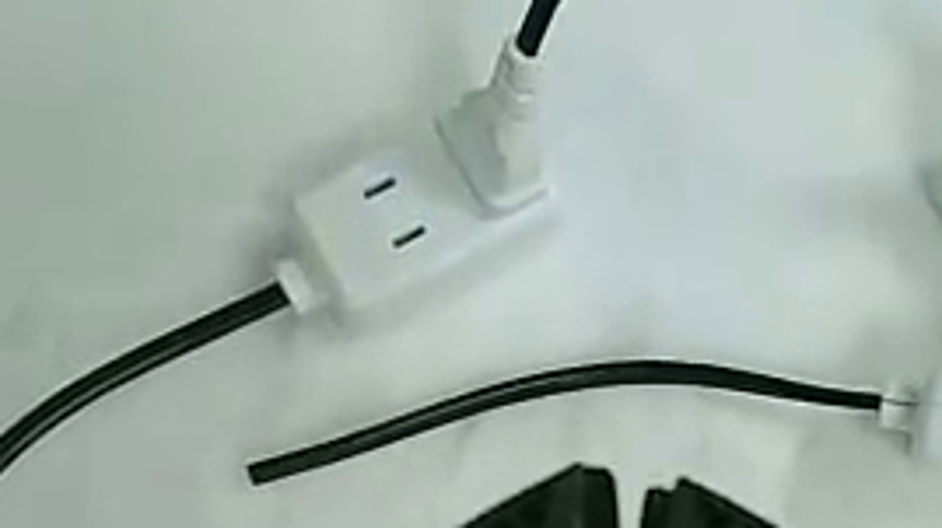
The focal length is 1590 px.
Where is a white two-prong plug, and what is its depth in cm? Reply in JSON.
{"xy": [439, 201], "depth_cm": 33.7}
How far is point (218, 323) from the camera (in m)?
0.331
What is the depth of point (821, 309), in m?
0.344
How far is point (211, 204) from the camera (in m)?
0.346
